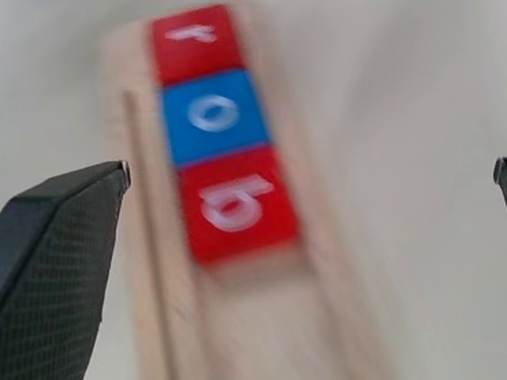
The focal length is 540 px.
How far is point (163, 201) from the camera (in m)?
0.180
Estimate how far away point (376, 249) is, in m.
0.163
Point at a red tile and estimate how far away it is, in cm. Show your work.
Position in the image: (192, 44)
Endpoints: (151, 55), (235, 34)
Size in the image = sqrt((235 - 151)^2 + (55 - 34)^2) = 87 px
Actual size ≈ 3.3 cm
Depth = focal length * actual size / size in the image = 540 * 3.3 / 87 = 20.5 cm
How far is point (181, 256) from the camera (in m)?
0.169
